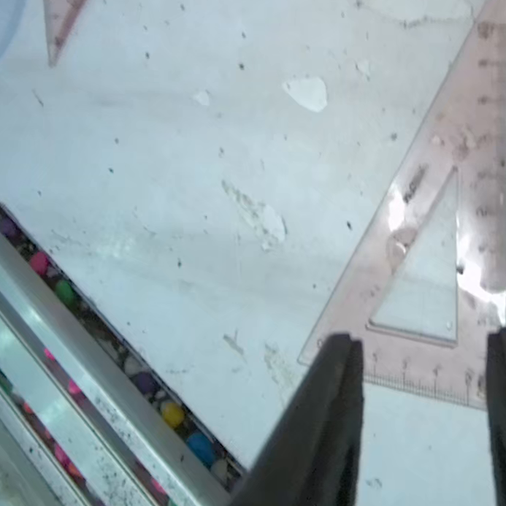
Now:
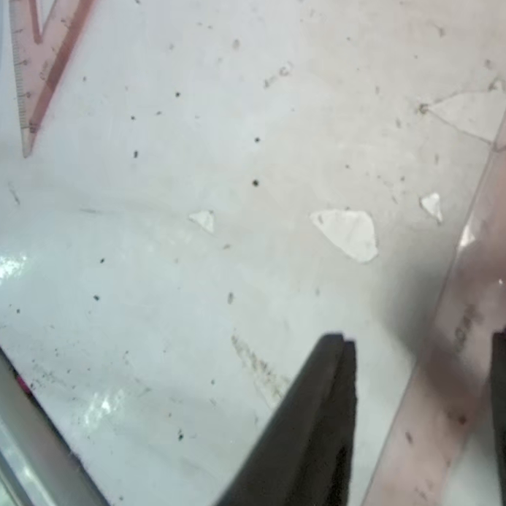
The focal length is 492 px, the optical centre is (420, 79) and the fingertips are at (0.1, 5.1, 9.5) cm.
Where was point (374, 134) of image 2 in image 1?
[326, 23]
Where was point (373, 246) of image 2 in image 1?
[324, 100]
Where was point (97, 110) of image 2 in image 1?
[115, 25]
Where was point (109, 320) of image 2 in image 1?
[121, 185]
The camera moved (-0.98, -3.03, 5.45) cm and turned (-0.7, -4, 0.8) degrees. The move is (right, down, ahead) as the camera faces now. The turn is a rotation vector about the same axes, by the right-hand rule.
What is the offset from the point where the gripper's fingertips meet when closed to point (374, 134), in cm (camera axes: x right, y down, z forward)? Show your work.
In image 1: (326, 23)
Lens distortion: small
Corrected for the turn = (326, 23) rotated by (0.7, 4, -0.8) degrees = (360, 19)
Parallax in y = 19 - 134 = -115 px
Pixels from centre = 19 - 79 = -60 px
Depth = (focal length * move down - pixels from centre * move ahead) / parallax = (492 * (-3.03) - (-60) * 5.45) / (-115) = (-1490.76 - (-327)) / (-115) = -1163.76 / (-115) = 10.1 cm
Right of the camera = (x - centre x) * depth / focal length = (374 - 420) * 10.1 / 492 = -0.9 cm
Down from the camera = (y - centre y) * depth / focal length = (134 - 79) * 10.1 / 492 = 1.1 cm
From the fingertips = (right, down, depth) - fingertips = (-0.9, 1.1, 10.1) - (0.1, 5.1, 9.5) = (-1.0, -4.0, 0.6) cm
Would the fingertips close on that exact spot? no
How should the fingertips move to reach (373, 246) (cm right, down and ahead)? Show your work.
In image 1: (324, 100)
Lens distortion: small
Corrected for the turn = (324, 100) rotated by (0.7, 4, -0.8) degrees = (360, 95)
Parallax in y = 95 - 246 = -151 px
Pixels from centre = 95 - 79 = 16 px
Depth = (focal length * move down - pixels from centre * move ahead) / parallax = (492 * (-3.03) - 16 * 5.45) / (-151) = (-1490.76 - 87.2) / (-151) = -1577.96 / (-151) = 10.5 cm
Right of the camera ≈ -1.0 cm
Down from the camera ≈ 3.3 cm
From the fingertips = (right, down, depth) - fingertips = (-1.0, 3.3, 10.5) - (0.1, 5.1, 9.5) = (-1.1, -1.8, 1.0) cm
Would the fingertips close on that exact spot? no
